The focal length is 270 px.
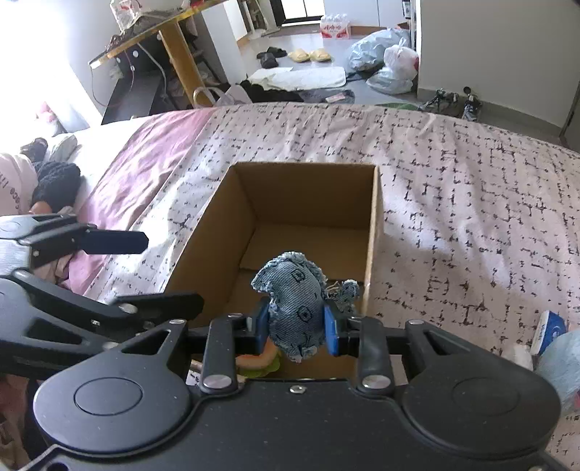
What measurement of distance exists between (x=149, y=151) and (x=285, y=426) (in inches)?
25.66

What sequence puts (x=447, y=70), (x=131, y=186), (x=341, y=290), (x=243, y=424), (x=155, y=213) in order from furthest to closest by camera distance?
(x=447, y=70) > (x=131, y=186) > (x=155, y=213) > (x=341, y=290) > (x=243, y=424)

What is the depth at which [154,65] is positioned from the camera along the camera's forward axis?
93.2 cm

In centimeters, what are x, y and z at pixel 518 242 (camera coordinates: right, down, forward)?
(28.5, 0.3, 26.1)

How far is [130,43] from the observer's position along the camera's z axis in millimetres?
466

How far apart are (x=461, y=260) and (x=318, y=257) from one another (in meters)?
0.167

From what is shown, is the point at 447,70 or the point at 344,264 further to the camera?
the point at 447,70

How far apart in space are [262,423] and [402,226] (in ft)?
0.993

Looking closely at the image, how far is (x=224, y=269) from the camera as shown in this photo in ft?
0.938

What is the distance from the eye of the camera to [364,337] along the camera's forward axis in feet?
0.269

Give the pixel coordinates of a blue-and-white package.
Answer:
(549, 332)

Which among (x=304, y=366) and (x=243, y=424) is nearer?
(x=243, y=424)

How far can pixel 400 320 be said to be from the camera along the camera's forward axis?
0.244 m

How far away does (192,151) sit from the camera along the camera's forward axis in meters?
0.496

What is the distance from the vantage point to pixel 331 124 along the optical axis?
0.436 metres

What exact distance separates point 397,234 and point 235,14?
2.899 meters

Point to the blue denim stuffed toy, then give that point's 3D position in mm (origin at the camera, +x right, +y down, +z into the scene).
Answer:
[295,304], at (0, 32, 133)

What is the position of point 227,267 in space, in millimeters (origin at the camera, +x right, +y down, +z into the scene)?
(-76, 30, 290)

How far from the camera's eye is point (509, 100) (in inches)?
36.84
